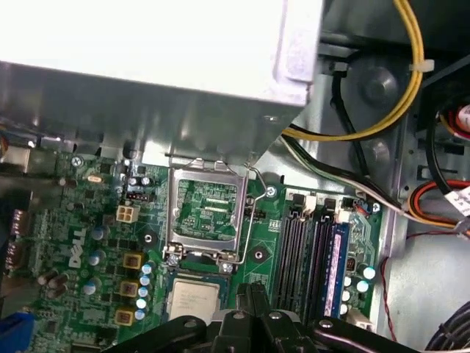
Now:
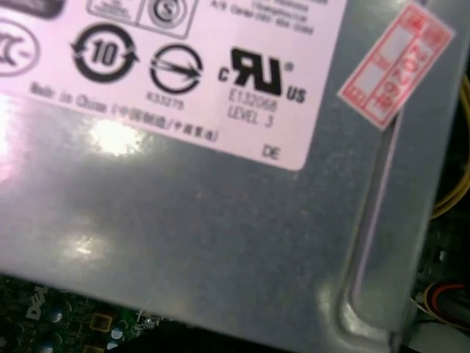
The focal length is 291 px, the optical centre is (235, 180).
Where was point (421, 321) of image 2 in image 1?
[412, 234]
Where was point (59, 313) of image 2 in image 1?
[96, 257]
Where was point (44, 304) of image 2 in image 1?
[82, 254]
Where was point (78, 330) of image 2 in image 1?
[114, 272]
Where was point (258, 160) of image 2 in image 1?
out of view
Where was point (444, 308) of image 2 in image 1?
[425, 209]
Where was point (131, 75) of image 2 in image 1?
out of view
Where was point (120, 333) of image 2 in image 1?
[150, 268]
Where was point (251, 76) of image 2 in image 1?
out of view
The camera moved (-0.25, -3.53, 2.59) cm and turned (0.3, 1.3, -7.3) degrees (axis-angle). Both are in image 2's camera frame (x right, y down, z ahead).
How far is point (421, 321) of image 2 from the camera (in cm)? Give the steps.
Same point in image 1: (412, 234)
Lens distortion: small
With the camera's turn undone = (412, 234) rotated by (-0.3, -1.3, 7.3) degrees = (395, 256)
Disparity in y = 256 − 321 = -65 px
Pixels from centre = 256 − 180 = 76 px
Depth = (focal length × move down − pixels from centre × move ahead) ÷ disparity = (291 × (-3.53) − 76 × 2.59) ÷ (-65) = (-1027.23 − 196.84) ÷ (-65) = -1224.07 ÷ (-65) = 18.8 cm
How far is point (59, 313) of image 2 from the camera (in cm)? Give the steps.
Same point in image 1: (96, 257)
Lens distortion: small
With the camera's turn undone = (96, 257) rotated by (-0.3, -1.3, 7.3) degrees = (79, 241)
Disparity in y = 241 − 313 = -72 px
Pixels from centre = 241 − 180 = 61 px
Depth = (focal length × move down − pixels from centre × move ahead) ÷ disparity = (291 × (-3.53) − 61 × 2.59) ÷ (-72) = (-1027.23 − 157.99) ÷ (-72) = -1185.22 ÷ (-72) = 16.5 cm
